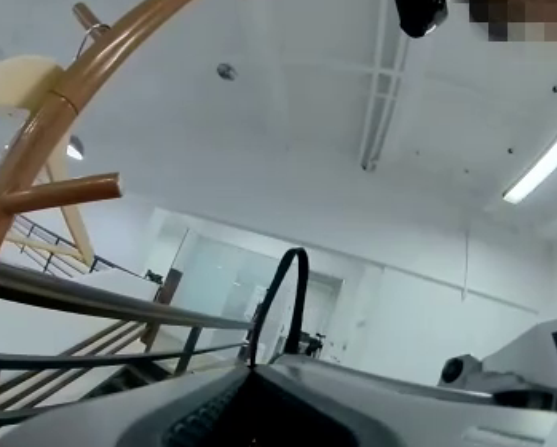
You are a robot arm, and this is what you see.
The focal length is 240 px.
(1) Let me know how far beyond the spot at (211, 35) the spot at (109, 256) sits along the viewing direction.
Solution: 1.26 metres
(2) Give me the range from the camera to the spot at (382, 232).
Solution: 2.82 metres
(3) Is it more than 7 metres from the camera to the spot at (165, 152)?
Solution: No
(4) Estimate the camera's range to the spot at (449, 154).
Solution: 2.57 metres
(5) How far off is the spot at (433, 353) from whoever took this picture?
Solution: 2.32 metres
(6) Say the depth of the spot at (268, 221).
Solution: 3.06 metres
(7) Distance between the spot at (433, 353) and the spot at (449, 154) please
Solution: 2.31 metres
